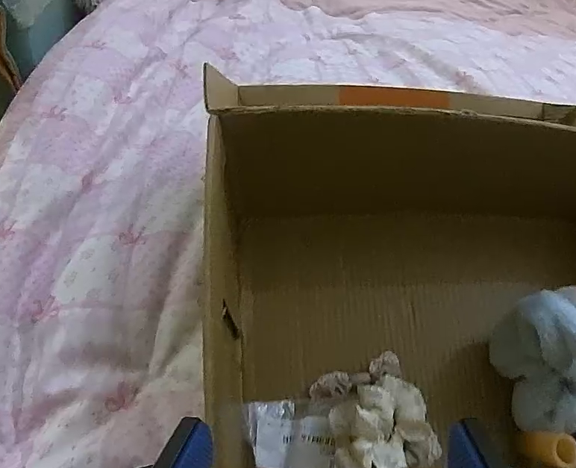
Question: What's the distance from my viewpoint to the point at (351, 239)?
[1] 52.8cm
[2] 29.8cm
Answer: [2]

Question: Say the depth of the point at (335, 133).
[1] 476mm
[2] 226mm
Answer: [2]

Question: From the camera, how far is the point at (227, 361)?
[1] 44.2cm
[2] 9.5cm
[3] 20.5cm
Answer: [3]

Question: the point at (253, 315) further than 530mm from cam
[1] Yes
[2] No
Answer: [2]

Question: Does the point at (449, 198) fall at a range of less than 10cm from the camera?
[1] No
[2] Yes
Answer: [1]

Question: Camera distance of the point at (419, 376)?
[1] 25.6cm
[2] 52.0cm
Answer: [1]

